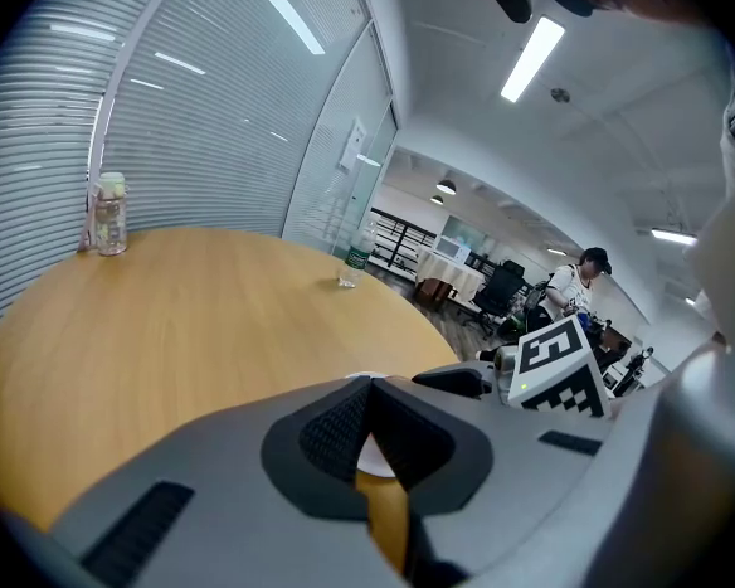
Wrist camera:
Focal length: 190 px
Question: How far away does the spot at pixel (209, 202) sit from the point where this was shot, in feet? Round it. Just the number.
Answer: 2

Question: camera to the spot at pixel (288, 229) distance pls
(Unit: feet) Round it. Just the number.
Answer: 4

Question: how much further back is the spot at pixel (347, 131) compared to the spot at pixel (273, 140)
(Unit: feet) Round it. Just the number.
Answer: 2

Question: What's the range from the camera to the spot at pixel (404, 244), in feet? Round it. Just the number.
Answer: 12

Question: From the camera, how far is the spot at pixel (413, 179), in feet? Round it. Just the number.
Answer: 12

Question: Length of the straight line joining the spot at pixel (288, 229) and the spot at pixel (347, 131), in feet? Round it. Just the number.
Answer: 3

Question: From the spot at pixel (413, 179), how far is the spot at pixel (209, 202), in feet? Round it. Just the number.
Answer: 13

